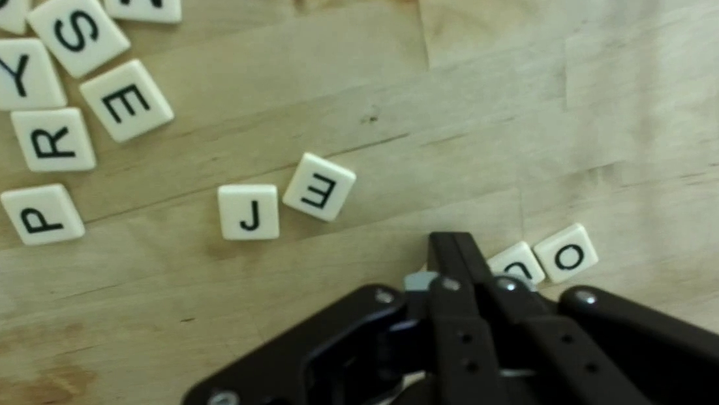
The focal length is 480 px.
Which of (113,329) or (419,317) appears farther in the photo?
(113,329)

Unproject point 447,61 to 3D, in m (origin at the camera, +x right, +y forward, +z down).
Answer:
(0.026, 0.145, -0.042)

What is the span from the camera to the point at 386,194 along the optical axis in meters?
0.163

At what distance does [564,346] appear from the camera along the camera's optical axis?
0.093m

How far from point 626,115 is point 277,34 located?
0.373 ft

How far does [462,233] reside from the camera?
0.165m

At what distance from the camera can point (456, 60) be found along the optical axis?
145 mm

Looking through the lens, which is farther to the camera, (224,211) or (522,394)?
(224,211)

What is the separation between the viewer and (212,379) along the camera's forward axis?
91mm

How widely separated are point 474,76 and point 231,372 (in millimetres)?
108

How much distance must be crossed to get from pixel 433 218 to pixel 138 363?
0.127 metres

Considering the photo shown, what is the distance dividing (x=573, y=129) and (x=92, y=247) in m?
0.165

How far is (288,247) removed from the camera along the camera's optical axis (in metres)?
0.168

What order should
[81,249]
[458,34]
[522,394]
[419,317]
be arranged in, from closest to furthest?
[522,394]
[419,317]
[458,34]
[81,249]

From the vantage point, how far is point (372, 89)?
0.481 ft

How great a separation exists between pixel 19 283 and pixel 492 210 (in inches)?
6.55

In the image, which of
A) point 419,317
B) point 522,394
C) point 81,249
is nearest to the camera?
point 522,394

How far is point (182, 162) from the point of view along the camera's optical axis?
152mm

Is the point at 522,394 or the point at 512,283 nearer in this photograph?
the point at 522,394

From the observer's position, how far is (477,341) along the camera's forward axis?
95mm

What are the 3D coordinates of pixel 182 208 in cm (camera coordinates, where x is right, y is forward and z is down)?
(-5.9, 15.9, 0.2)

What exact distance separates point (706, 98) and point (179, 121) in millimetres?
169

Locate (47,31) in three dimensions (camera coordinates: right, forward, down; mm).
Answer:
(-82, 128, -45)
